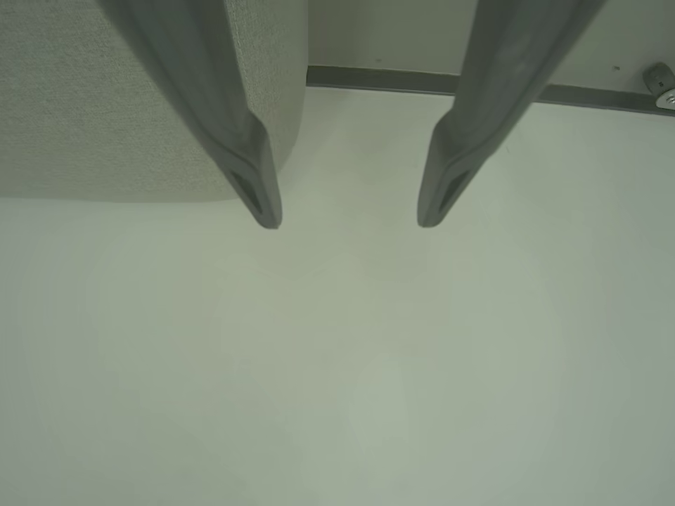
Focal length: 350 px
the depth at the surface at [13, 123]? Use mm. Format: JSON {"result_mm": 258}
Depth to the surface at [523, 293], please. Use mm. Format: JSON {"result_mm": 484}
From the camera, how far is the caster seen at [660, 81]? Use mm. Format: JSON {"result_mm": 575}
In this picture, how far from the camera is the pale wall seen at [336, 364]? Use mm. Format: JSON {"result_mm": 428}
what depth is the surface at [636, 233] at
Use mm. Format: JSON {"result_mm": 538}
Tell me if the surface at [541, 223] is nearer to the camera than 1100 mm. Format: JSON {"result": true}
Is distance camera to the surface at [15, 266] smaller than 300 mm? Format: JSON {"result": false}
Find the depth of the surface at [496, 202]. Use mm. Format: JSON {"result_mm": 534}
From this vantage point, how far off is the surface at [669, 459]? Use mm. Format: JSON {"result_mm": 427}
